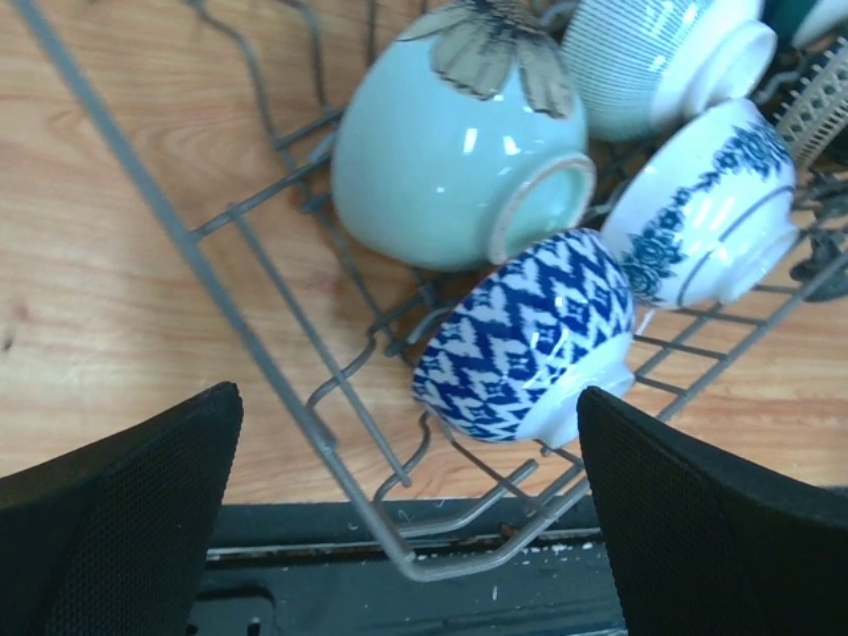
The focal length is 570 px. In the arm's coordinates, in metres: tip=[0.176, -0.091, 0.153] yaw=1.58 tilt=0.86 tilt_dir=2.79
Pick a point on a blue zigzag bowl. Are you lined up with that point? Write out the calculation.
Blue zigzag bowl: at (531, 341)
Spot straight below the gripper: (295, 334)
Error right in the image ≈ 0.070 m
Error up in the image ≈ 0.006 m
Image right, in the arm's axes = (cos(yaw), sin(yaw)) = (cos(1.58), sin(1.58)) = (-0.009, 1.000)
Image up, in the arm's axes = (-sin(yaw), cos(yaw)) = (-1.000, -0.009)
Move = error right × image right + error up × image up = 0.070 × (-0.009, 1.000) + 0.006 × (-1.000, -0.009) = (-0.007, 0.070) m
New position = tip + move = (0.176, -0.091) + (-0.007, 0.070) = (0.169, -0.021) m
Length of the move = √((-0.007)² + 0.070²) = 0.070 m
Lined up (within 0.02 m)? 0.070 ≥ 0.02, so no
